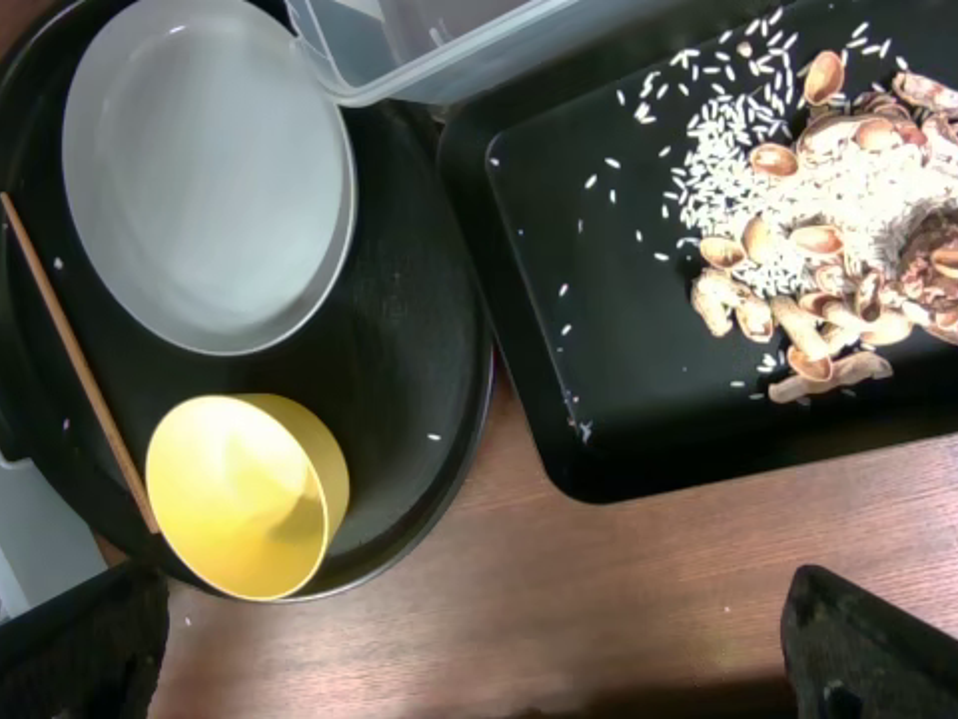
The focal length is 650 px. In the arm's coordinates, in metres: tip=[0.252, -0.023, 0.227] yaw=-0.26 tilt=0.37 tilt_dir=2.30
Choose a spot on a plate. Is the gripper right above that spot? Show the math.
Plate: pixel (204, 148)
Going straight down, the gripper lands at: (622, 324)
Error right in the picture ≈ -0.232 m
Error up in the picture ≈ 0.086 m
Picture right, in the arm's axes = (cos(yaw), sin(yaw)) = (cos(-0.26), sin(-0.26)) = (0.966, -0.257)
Picture up, in the arm's axes = (-sin(yaw), cos(yaw)) = (0.257, 0.966)
Move = error right * picture right + error up * picture up = -0.232 * (0.966, -0.257) + 0.086 * (0.257, 0.966) = (-0.202, 0.143) m
New position = tip + move = (0.252, -0.023) + (-0.202, 0.143) = (0.050, 0.120) m
Distance to move = sqrt((-0.202)^2 + 0.143^2) = 0.247 m
Lined up (within 0.02 m)? 0.247 >= 0.02, so no
